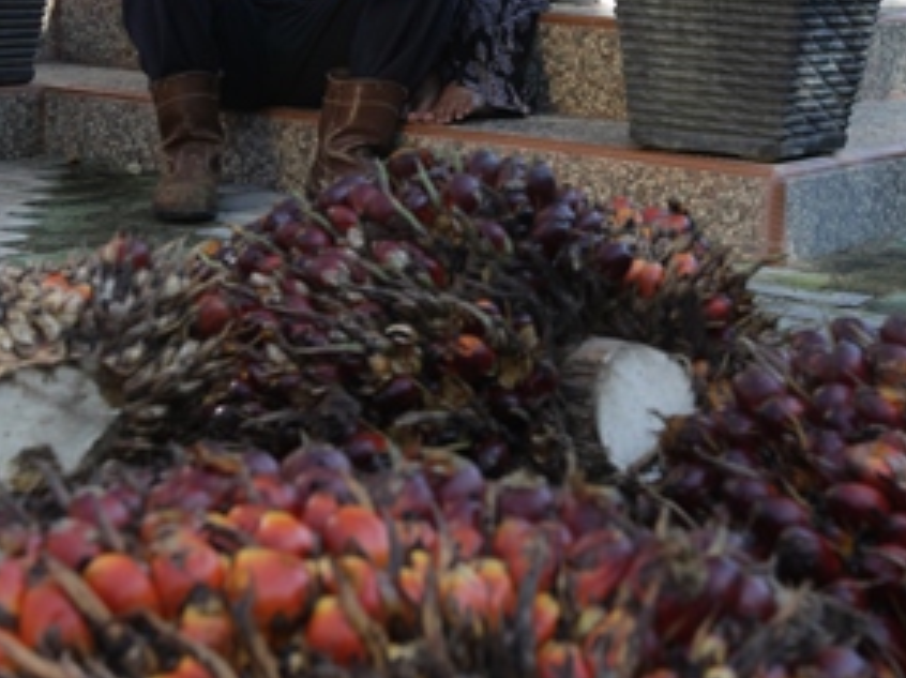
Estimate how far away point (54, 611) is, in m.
0.83
